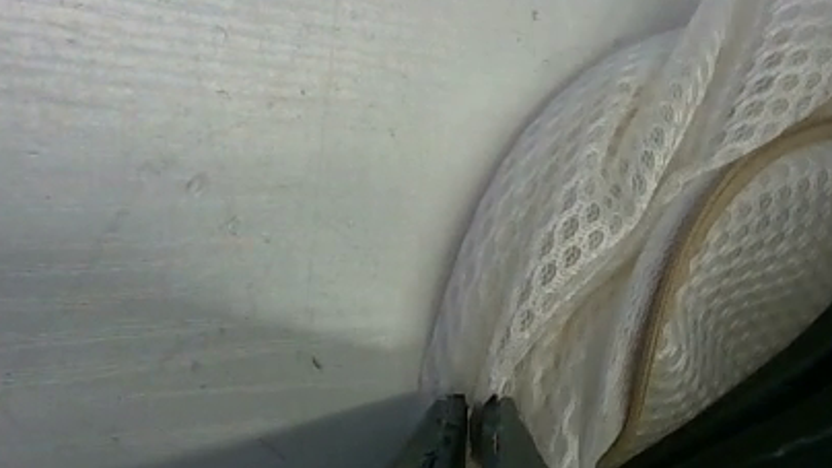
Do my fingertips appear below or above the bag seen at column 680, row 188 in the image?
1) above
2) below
2
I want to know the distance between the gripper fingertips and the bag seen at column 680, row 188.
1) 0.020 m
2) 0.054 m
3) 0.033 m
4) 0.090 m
2
